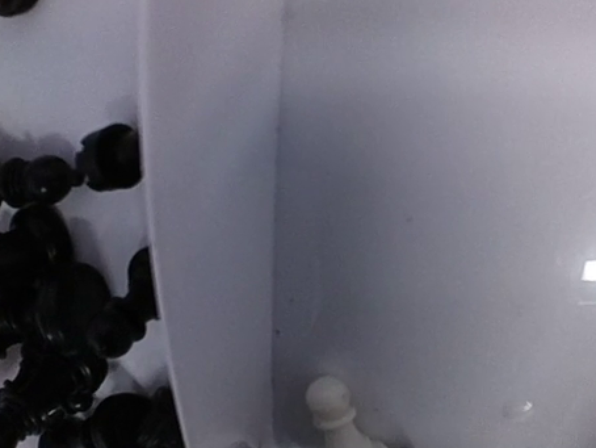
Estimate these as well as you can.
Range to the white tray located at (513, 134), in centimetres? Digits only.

5.6

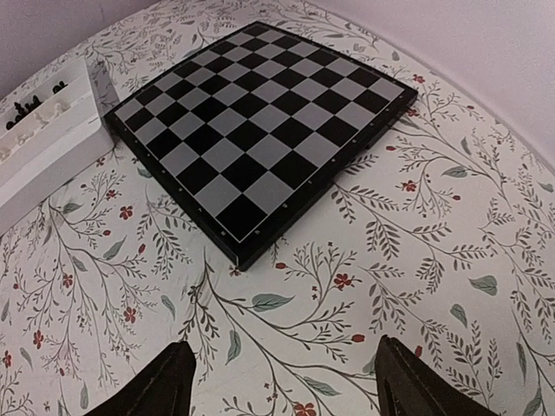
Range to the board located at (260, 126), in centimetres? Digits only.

29.0

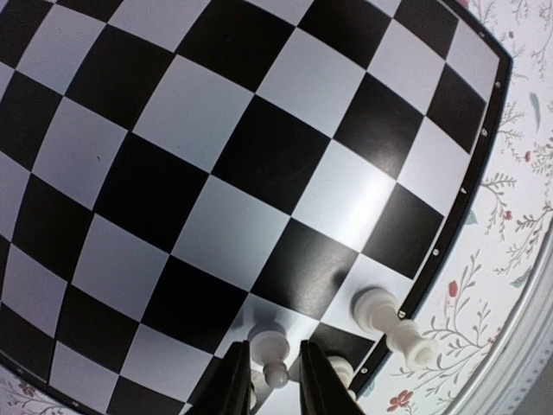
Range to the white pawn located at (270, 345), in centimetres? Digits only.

10.1

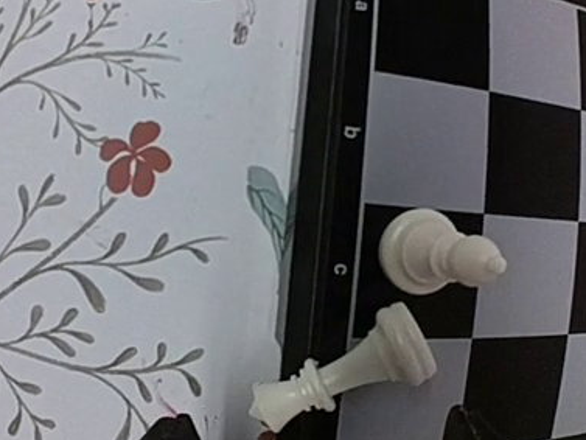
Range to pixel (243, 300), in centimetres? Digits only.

13.4

